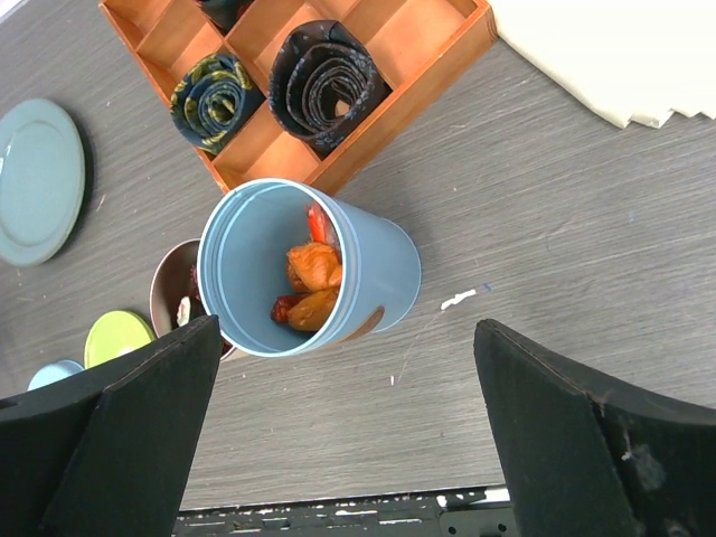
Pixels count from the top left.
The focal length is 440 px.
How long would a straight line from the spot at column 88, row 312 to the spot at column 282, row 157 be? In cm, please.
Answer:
32.7 cm
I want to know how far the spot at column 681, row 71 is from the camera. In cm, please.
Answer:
28.8 cm
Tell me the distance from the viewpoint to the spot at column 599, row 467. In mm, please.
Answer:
72 mm
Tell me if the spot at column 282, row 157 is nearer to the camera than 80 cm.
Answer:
Yes
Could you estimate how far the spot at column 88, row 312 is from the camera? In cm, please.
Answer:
54.5 cm
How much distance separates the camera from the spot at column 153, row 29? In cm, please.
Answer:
45.0 cm
